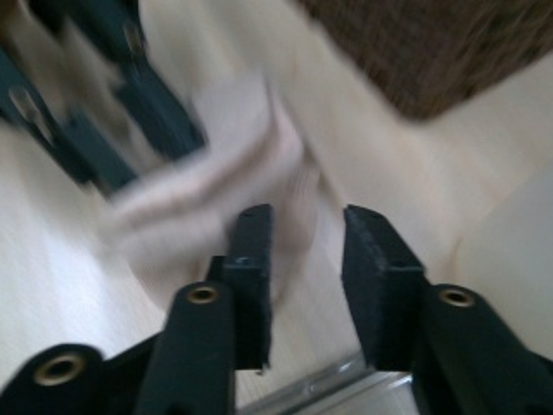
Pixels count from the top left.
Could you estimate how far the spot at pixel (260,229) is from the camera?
roughly 8.5 cm
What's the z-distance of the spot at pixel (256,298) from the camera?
roughly 7.2 cm
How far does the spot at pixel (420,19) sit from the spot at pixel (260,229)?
roughly 10.9 cm
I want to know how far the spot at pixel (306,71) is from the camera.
roughly 19.0 cm
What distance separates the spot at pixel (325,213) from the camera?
roughly 15.8 cm
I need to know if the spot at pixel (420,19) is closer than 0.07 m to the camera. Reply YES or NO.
NO
